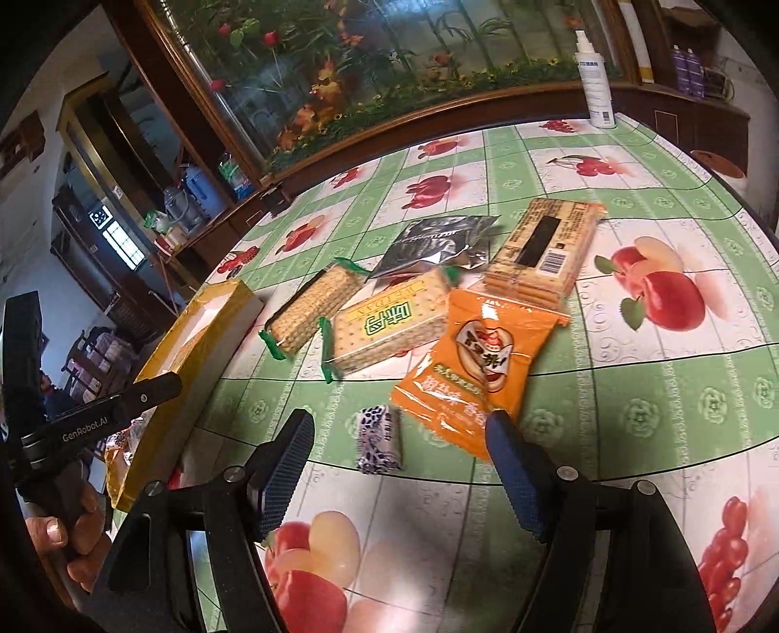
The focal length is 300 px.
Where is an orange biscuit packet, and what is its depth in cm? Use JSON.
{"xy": [474, 372], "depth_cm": 13.9}
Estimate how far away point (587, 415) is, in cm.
12.0
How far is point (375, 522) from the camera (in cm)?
13.1
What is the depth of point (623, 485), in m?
0.091
